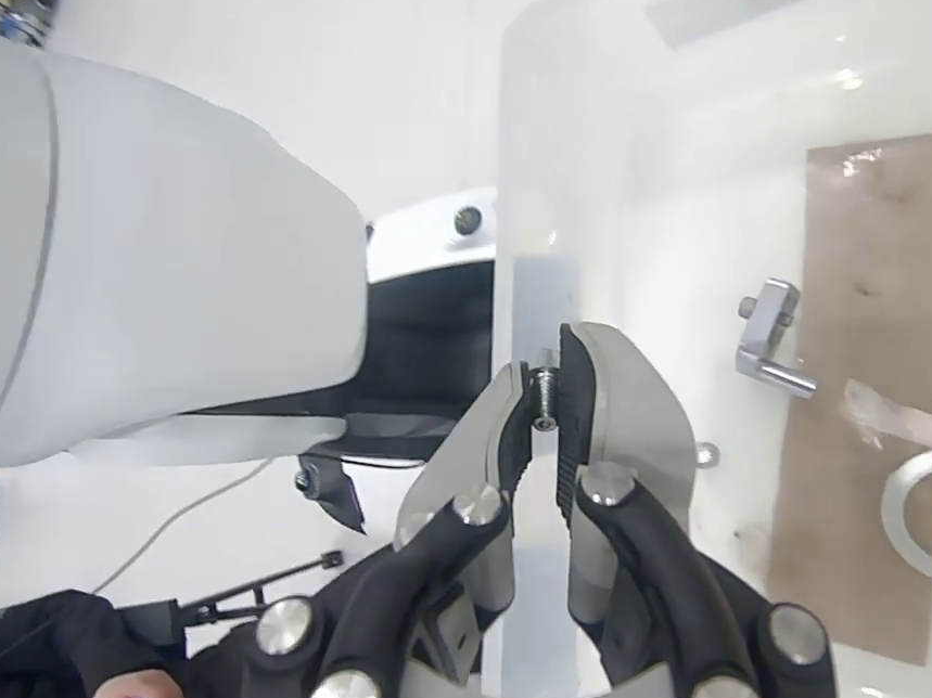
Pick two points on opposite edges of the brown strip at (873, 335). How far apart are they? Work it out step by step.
Actual size ≈ 21.4 cm
Endpoints: (845, 642), (892, 139)
Size in the image = √((892 - 845)² + (642 - 139)²) = 505 px
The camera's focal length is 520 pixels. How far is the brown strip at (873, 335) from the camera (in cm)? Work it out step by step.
Depth = focal length · actual size / size in the image = 520 · 21.4 / 505 = 22.0 cm
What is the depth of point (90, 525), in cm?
210.5
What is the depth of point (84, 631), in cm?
73.3
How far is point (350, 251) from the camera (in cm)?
35.7
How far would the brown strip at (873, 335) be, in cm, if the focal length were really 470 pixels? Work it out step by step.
Depth = focal length · actual size / size in the image = 470 · 21.4 / 505 = 19.9 cm
